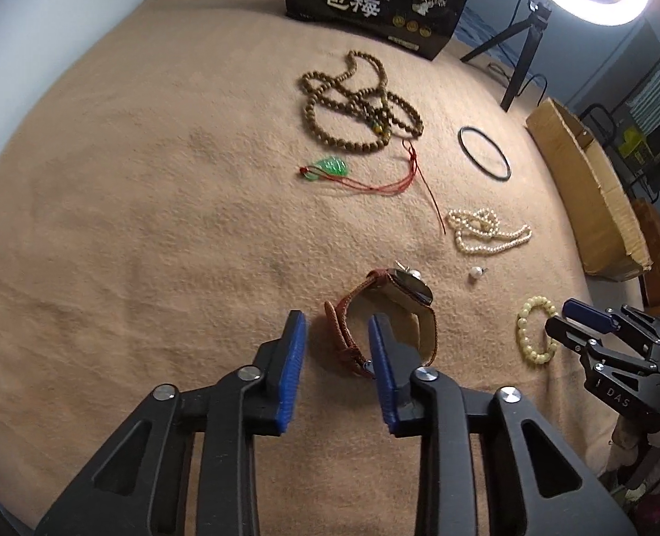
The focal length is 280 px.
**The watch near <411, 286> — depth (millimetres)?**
144 mm

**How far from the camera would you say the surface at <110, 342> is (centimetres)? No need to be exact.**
11 cm

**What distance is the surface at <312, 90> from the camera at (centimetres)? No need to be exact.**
20 cm

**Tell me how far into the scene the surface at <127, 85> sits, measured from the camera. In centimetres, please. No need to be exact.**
16 cm

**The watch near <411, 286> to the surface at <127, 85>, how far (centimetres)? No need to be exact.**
28 cm

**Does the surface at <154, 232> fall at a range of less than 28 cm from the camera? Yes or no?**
Yes

